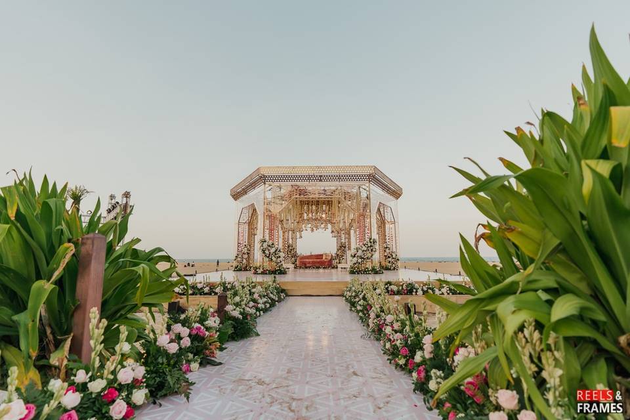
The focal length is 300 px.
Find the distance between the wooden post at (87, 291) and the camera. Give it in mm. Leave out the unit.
2779
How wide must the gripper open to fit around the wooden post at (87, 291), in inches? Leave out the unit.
9.1
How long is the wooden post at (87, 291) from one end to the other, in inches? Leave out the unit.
45.4
